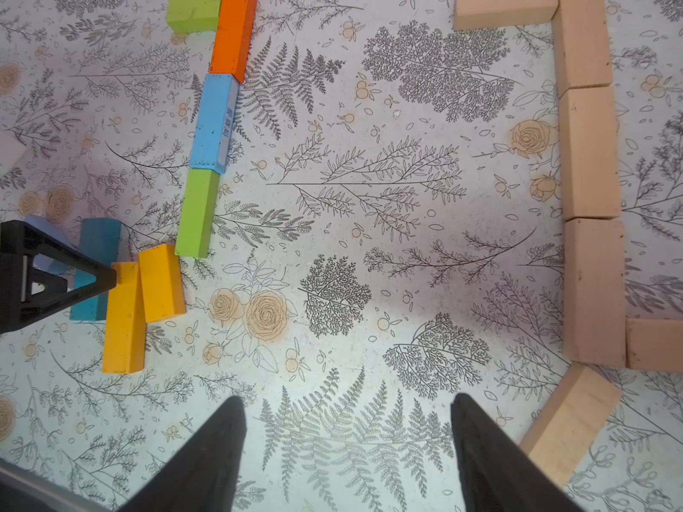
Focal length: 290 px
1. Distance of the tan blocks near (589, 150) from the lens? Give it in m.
I'd say 0.198 meters.
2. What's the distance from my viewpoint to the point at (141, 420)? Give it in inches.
Depth: 10.2 inches.
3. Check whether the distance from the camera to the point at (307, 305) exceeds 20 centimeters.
Yes
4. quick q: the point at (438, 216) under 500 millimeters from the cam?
Yes
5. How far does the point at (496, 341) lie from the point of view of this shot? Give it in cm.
The camera is 20.9 centimeters from the point at (496, 341).
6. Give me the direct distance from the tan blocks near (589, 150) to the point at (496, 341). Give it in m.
Close to 0.143 meters.
